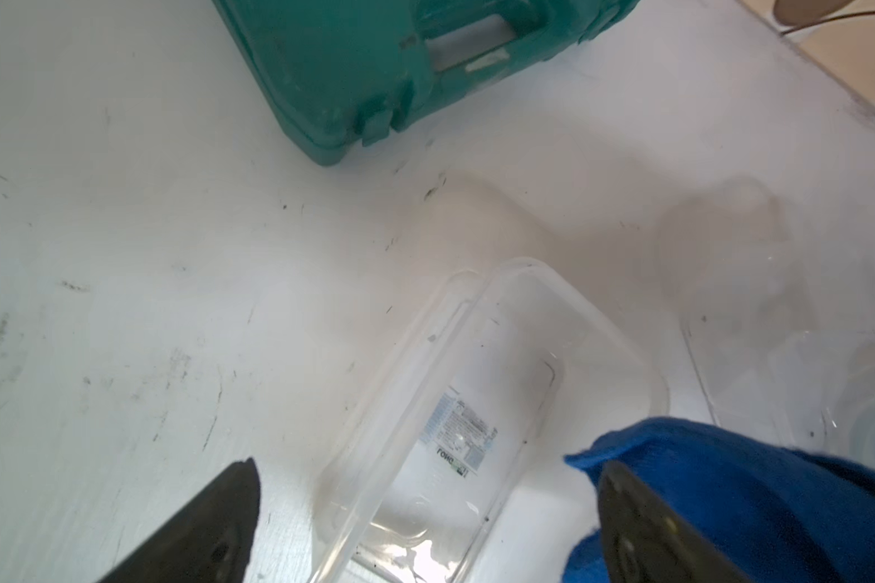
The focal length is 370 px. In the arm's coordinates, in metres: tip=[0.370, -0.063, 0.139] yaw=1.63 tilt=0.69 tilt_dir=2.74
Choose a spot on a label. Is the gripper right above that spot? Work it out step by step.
Label: at (459, 434)
Spot straight below the gripper: (352, 399)
Offset right in the picture ≈ 0.064 m
Offset up in the picture ≈ -0.023 m
Picture right, in the arm's axes = (cos(yaw), sin(yaw)) = (cos(1.63), sin(1.63)) = (-0.059, 0.998)
Picture up, in the arm's axes = (-sin(yaw), cos(yaw)) = (-0.998, -0.059)
Move = offset right × picture right + offset up × picture up = 0.064 × (-0.059, 0.998) + (-0.023) × (-0.998, -0.059) = (0.019, 0.065) m
Target = tip + move = (0.370, -0.063) + (0.019, 0.065) = (0.389, 0.002) m
Distance to move = √(0.019² + 0.065²) = 0.068 m
Lined up (within 0.02 m)? 0.068 ≥ 0.02, so no
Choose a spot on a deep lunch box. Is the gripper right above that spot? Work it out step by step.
Deep lunch box: at (577, 308)
Spot straight below the gripper: (352, 399)
Offset right in the picture ≈ 0.151 m
Offset up in the picture ≈ 0.049 m
Picture right, in the arm's axes = (cos(yaw), sin(yaw)) = (cos(1.63), sin(1.63)) = (-0.059, 0.998)
Picture up, in the arm's axes = (-sin(yaw), cos(yaw)) = (-0.998, -0.059)
Move = offset right × picture right + offset up × picture up = 0.151 × (-0.059, 0.998) + 0.049 × (-0.998, -0.059) = (-0.058, 0.148) m
Target = tip + move = (0.370, -0.063) + (-0.058, 0.148) = (0.312, 0.085) m
Distance to move = √((-0.058)² + 0.148²) = 0.159 m
Lined up (within 0.02 m)? 0.159 ≥ 0.02, so no
